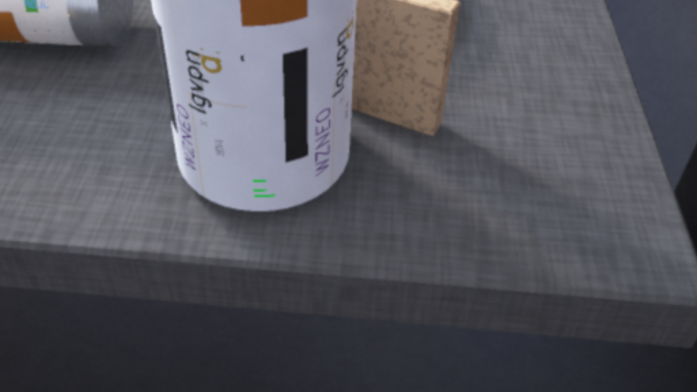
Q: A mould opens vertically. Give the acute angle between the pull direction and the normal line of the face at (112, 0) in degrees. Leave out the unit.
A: 90
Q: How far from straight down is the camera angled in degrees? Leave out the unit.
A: 43
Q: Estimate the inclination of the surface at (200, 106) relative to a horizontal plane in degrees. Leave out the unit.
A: 90
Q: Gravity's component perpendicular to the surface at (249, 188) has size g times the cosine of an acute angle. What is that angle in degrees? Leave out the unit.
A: 90
